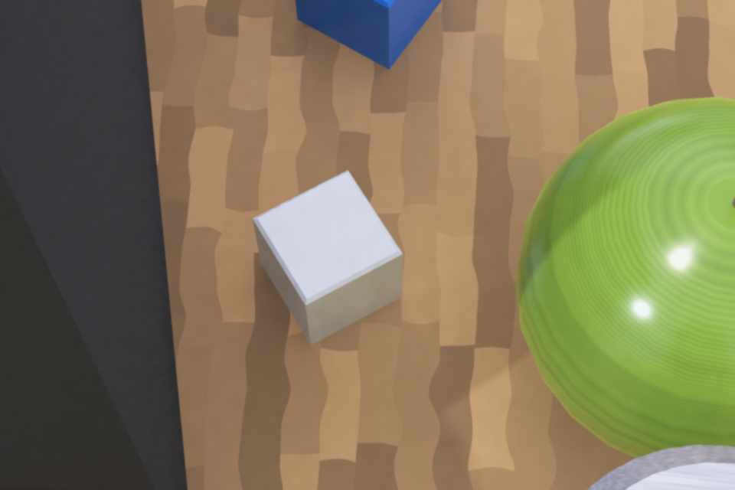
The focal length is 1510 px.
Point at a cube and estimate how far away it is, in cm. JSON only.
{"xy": [329, 256], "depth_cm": 35.0}
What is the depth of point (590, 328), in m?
0.305
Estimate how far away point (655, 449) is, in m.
0.314
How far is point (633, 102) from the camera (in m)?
0.397
